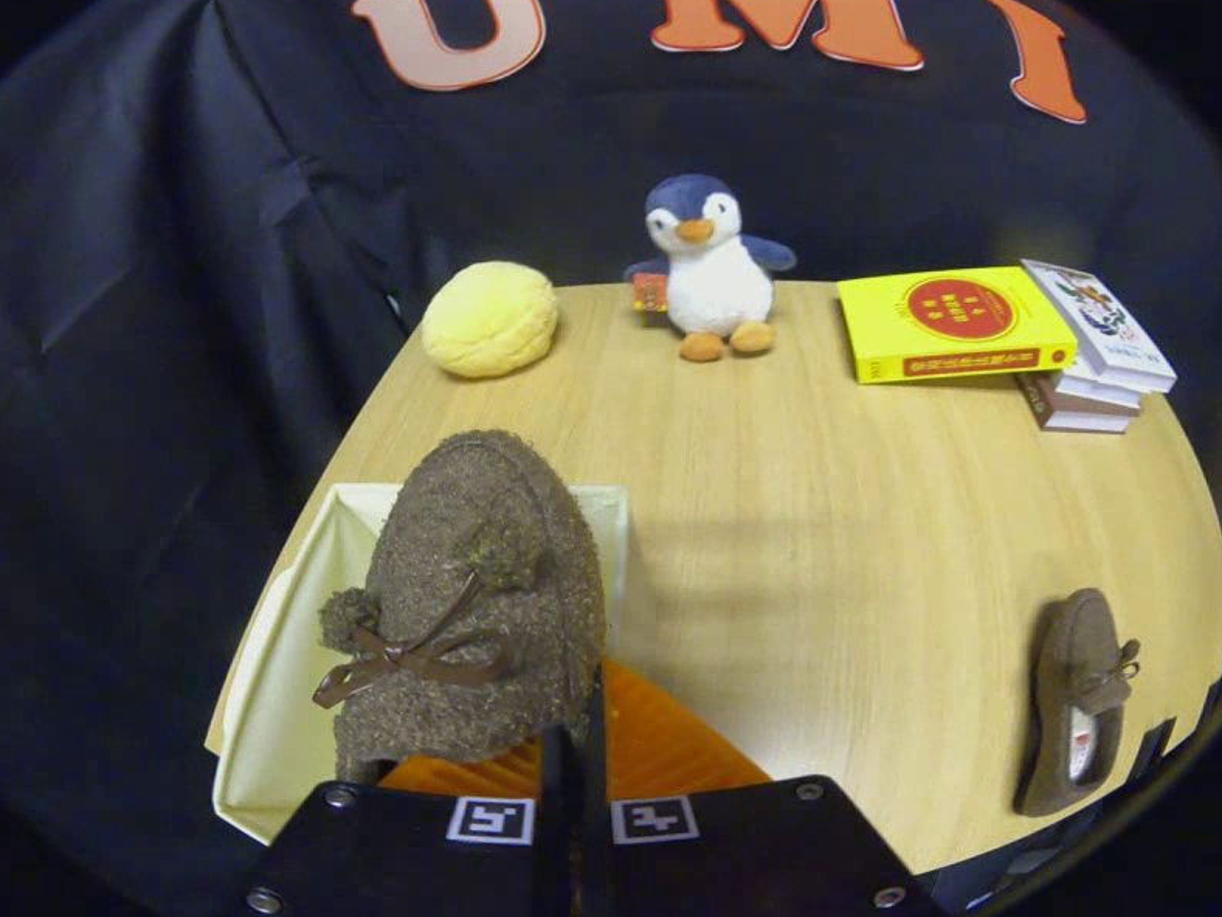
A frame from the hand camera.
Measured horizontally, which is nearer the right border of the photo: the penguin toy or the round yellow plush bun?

the penguin toy

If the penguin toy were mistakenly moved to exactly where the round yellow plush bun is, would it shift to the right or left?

left

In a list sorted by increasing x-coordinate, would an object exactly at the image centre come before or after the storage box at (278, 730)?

after

